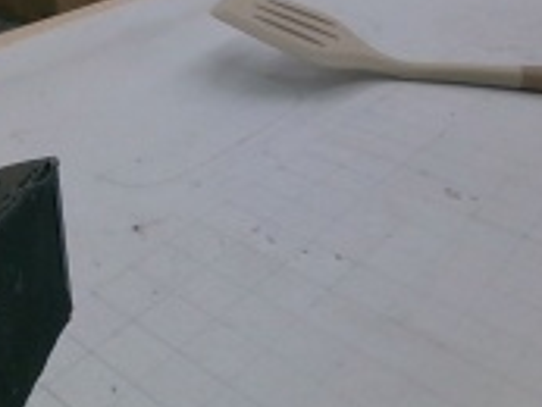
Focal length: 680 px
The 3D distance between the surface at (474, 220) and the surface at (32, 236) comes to 9.7in.
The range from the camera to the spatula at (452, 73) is 16.5in.
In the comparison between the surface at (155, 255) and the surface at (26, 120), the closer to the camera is the surface at (155, 255).
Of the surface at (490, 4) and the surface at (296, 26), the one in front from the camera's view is the surface at (296, 26).
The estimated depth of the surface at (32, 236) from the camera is 3.6in.
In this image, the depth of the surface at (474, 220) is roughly 11.9in.
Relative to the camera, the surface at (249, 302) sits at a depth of 10.3in.
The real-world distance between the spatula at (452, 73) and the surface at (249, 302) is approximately 9.1in.
